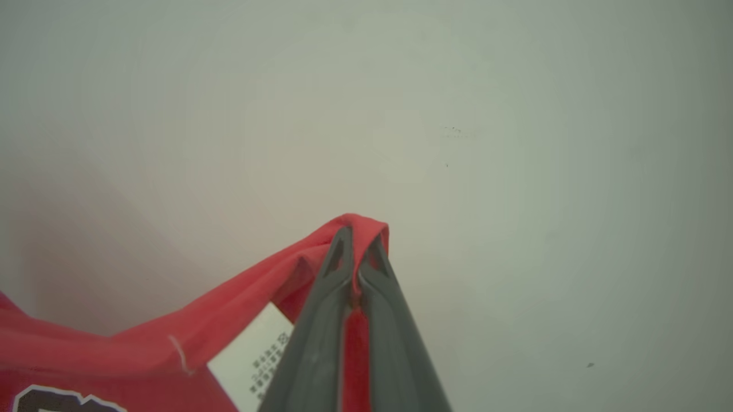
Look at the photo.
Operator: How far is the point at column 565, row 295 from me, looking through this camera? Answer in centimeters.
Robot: 24.1 centimeters
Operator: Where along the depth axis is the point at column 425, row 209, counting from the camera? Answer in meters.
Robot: 0.282 meters
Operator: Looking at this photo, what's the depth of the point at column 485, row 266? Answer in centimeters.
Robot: 27.1 centimeters
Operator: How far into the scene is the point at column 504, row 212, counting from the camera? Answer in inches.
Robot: 10.4 inches
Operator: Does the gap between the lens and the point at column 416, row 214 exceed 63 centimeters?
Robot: no
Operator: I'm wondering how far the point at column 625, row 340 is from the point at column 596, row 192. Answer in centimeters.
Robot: 13.2 centimeters
